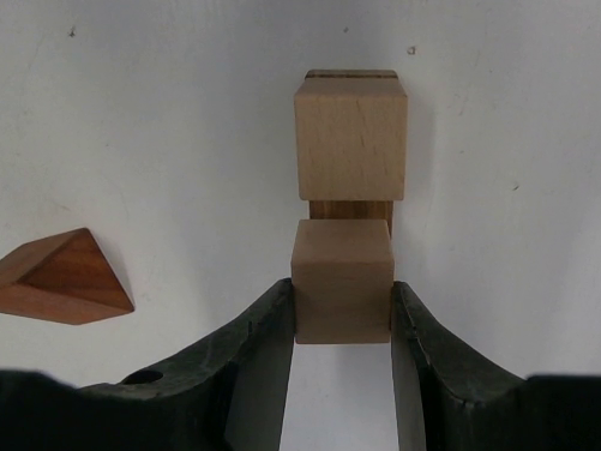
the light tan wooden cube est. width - 1.2 inches
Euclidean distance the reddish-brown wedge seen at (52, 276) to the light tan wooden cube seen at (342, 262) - 4.1 inches
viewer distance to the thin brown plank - 5.8 inches
